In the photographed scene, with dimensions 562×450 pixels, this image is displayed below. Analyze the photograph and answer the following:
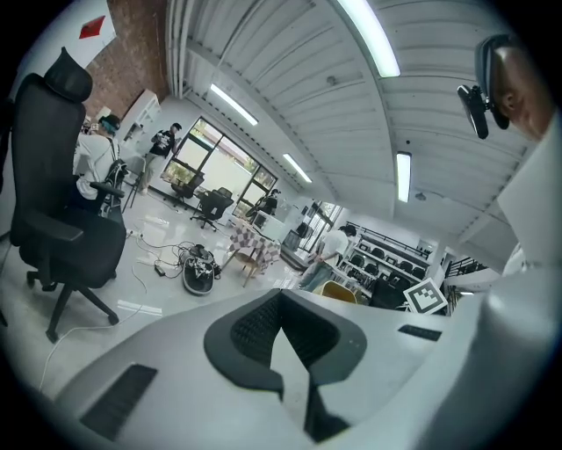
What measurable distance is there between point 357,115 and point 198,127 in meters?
4.113

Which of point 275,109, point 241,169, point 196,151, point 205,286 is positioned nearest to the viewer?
point 205,286

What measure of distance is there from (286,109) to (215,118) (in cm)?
240.3

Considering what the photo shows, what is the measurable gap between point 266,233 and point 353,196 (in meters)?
3.515

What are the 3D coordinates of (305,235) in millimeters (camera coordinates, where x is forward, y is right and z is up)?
(6377, 1245, -518)

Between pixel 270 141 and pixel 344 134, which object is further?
pixel 270 141

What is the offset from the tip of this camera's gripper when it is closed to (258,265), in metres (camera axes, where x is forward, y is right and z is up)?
(1.669, -0.299, -0.521)

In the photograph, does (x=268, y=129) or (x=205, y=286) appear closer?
(x=205, y=286)

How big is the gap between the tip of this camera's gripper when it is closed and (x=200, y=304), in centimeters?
129.0

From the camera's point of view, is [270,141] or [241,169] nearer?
[270,141]

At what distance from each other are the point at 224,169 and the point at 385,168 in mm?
4422

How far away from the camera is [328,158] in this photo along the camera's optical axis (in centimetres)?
290.6

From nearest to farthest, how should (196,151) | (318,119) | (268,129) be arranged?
(318,119)
(268,129)
(196,151)

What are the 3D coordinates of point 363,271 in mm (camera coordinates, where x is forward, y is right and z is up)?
(2747, 2005, -1110)

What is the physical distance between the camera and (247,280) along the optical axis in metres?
1.656

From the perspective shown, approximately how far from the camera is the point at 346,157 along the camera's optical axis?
252.2 centimetres

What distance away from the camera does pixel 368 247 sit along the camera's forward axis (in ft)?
9.979

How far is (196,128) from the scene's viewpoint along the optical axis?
3.038m

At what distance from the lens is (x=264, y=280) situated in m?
2.160

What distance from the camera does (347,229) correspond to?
7.803 feet

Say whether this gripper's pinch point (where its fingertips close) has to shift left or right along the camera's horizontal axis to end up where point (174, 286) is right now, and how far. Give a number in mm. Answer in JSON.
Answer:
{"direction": "left", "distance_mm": 963}

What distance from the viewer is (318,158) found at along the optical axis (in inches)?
124.33

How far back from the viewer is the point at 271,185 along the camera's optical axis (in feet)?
16.945

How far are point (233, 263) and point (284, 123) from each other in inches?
117.89

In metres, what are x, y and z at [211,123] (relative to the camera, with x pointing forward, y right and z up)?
(3.191, -2.081, 3.081)

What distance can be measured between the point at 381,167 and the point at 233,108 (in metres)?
3.747

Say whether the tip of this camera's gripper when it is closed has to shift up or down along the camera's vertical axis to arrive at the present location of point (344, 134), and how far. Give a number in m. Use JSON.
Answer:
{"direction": "up", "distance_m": 1.676}
